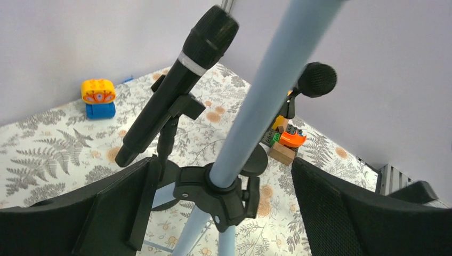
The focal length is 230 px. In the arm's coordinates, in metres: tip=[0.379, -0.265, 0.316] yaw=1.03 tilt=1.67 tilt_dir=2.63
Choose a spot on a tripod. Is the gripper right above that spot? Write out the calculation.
Tripod: pixel (208, 185)
Where the gripper would land: (223, 159)
Gap right in the image ~ -0.003 m
Gap up in the image ~ -0.001 m
Image right, in the arm's axes = (cos(yaw), sin(yaw)) = (cos(1.03), sin(1.03)) = (0.515, 0.857)
Image up, in the arm's axes = (-sin(yaw), cos(yaw)) = (-0.857, 0.515)
Move = gap right * image right + gap up * image up = -0.003 * (0.515, 0.857) + (-0.001) * (-0.857, 0.515) = (-0.001, -0.003) m
Target = tip + move = (0.379, -0.265) + (-0.001, -0.003) = (0.378, -0.268) m
Length of the move = sqrt((-0.001)**2 + (-0.003)**2) = 0.003 m
Lined up (within 0.02 m)? 0.003 < 0.02, so yes
